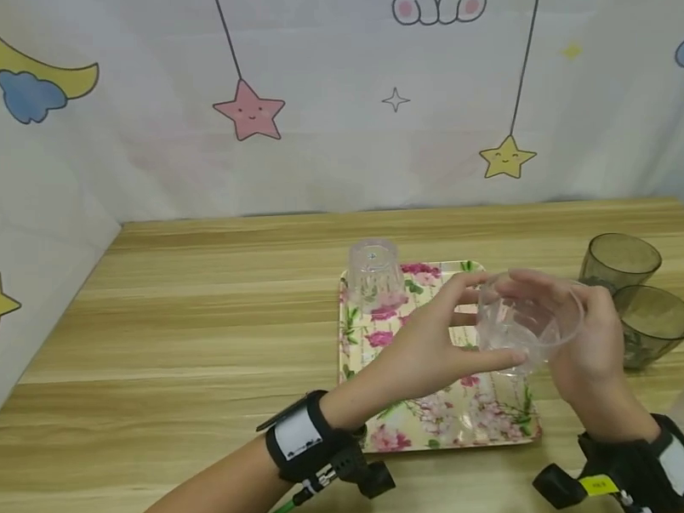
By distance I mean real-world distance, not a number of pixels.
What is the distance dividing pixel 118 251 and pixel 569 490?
2.364 feet

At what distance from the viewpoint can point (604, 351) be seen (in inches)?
11.57

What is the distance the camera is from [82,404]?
0.51 m

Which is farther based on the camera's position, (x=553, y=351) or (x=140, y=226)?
(x=140, y=226)

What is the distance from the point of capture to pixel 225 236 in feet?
2.45

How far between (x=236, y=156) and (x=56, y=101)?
25.1 cm

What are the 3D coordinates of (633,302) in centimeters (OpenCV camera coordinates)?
(35.3, 6.1, 47.9)

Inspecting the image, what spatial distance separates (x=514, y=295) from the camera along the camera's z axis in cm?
38.2

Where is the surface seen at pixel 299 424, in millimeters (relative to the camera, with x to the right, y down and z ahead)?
(-31, 138, 305)

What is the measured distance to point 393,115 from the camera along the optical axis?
0.65m

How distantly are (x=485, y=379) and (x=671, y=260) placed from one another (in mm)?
373

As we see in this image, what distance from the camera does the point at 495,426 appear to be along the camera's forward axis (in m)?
0.43

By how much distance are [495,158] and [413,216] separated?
174 millimetres

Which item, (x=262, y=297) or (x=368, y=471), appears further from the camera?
(x=262, y=297)

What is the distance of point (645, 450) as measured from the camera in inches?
10.80

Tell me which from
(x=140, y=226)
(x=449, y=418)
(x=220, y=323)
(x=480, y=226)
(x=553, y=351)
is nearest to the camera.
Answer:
(x=553, y=351)

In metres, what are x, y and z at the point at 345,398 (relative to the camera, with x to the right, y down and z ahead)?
(0.003, 0.115, 0.300)

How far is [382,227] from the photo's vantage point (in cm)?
73.1

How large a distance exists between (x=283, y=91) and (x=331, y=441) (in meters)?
0.53

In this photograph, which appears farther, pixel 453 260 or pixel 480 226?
pixel 480 226

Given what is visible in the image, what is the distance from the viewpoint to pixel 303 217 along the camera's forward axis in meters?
0.78

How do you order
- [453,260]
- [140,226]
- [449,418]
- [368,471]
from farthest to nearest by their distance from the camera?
[140,226], [453,260], [449,418], [368,471]

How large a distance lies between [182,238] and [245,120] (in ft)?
0.83
